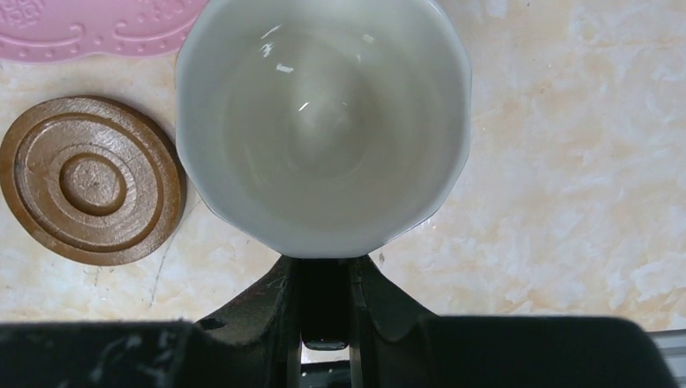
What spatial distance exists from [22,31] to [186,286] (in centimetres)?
17.8

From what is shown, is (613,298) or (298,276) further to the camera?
(613,298)

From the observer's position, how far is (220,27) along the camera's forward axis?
0.361ft

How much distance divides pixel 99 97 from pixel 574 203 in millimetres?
312

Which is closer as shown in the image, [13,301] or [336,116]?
[336,116]

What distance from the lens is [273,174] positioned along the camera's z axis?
0.423 feet

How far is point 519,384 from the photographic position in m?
0.03

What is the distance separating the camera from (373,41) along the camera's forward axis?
0.12 m

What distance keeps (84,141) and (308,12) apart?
0.605ft

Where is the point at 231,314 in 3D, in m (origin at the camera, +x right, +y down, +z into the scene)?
(-0.023, 0.025, 0.078)

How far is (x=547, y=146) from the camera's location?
0.25 m

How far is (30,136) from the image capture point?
8.72 inches

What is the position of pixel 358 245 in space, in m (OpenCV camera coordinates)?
(0.004, 0.015, 0.112)

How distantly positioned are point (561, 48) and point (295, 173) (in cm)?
19.6

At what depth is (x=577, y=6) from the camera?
224mm

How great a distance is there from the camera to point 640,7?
22.6cm

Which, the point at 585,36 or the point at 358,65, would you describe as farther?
the point at 585,36

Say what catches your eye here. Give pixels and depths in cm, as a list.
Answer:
- cake stand (79,18): 20.7 cm
- cream mug (322,114): 13.3 cm
- desk (583,158): 25.2 cm
